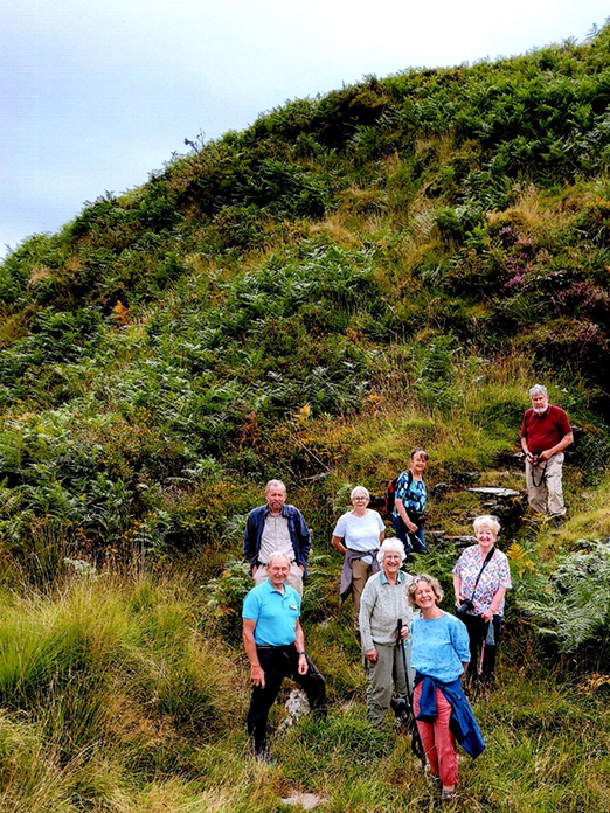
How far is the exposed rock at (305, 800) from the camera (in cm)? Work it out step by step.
Opposite edges: (284, 797), (322, 804)
Physical size: about 27.6 cm
Apparent size = sqrt((322 - 284)^2 + (804 - 797)^2) = 39 px
Focal length: about 630 px
Distance from the camera = focal length * physical size / apparent size = 630 * 27.6 / 39 = 445.8 cm
